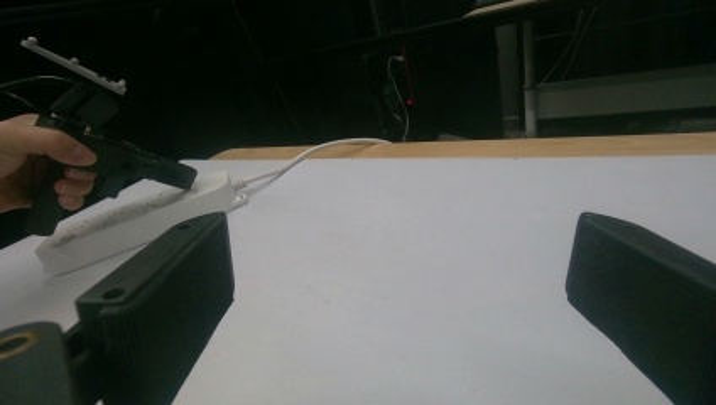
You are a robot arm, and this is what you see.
**Question:** What's the distance from my viewpoint to the point at (x=667, y=48) (meters)?
**Answer:** 1.451 metres

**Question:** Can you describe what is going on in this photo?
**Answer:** A hand on the left holds a dark gripper-like device against a long white power strip on a white tabletop. Two dark gripper jaws reach in from the left and right edges, with open table between them. The background beyond the table's edge is dark.

**Question:** depth of the strip at pixel (x=134, y=221)
Use meters.
**Answer:** 0.392 metres

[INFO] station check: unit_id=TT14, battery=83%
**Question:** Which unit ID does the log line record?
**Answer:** The log line records the unit ID as TT14.

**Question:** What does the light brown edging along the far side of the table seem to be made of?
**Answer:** Wood or a wood-like material

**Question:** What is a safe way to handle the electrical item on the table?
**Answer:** Keep it dry and don't pull its cord

